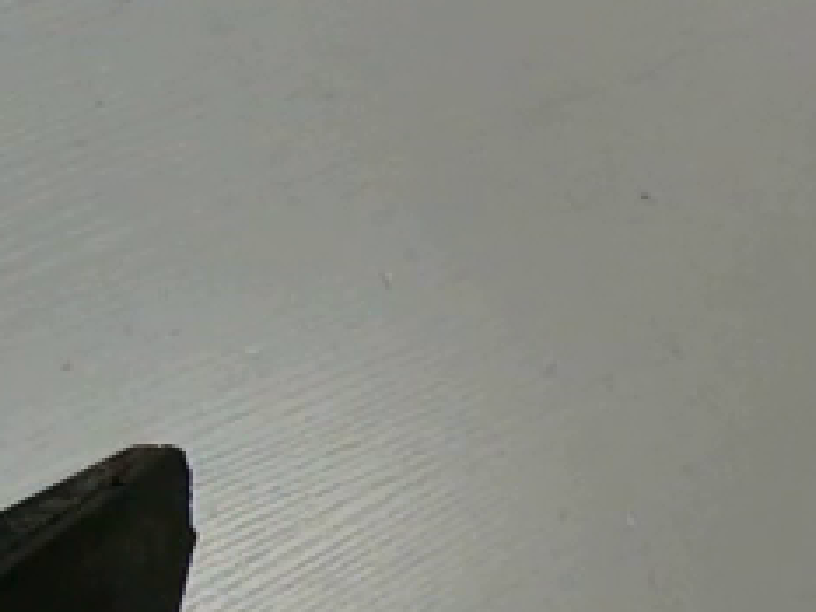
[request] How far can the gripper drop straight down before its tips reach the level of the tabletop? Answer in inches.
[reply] 8.9
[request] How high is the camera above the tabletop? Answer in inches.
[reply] 14.3
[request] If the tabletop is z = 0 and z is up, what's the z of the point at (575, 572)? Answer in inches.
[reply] 0.0
